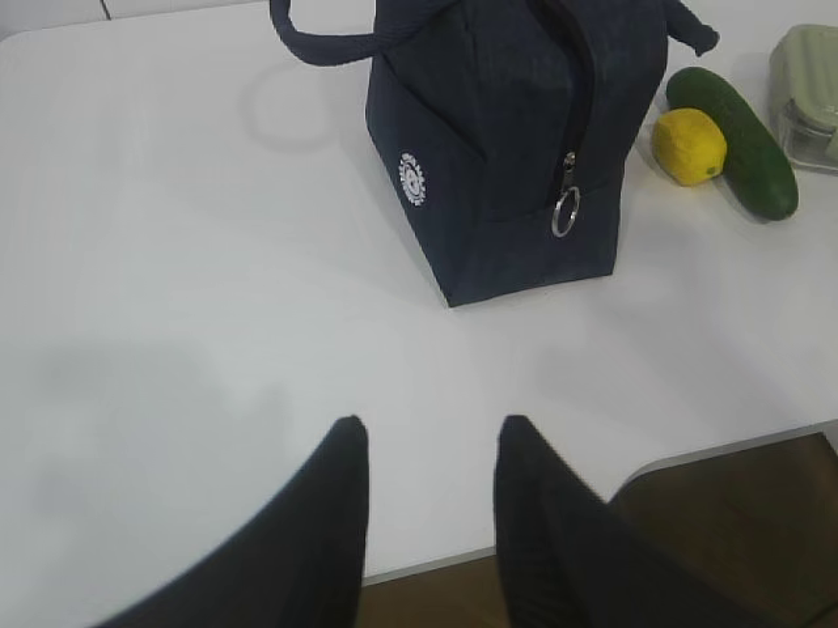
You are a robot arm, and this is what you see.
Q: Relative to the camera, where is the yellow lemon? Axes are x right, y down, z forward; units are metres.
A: 0.196, -0.109, 0.473
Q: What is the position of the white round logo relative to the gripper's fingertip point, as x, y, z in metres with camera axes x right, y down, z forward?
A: -0.007, -0.109, 0.287
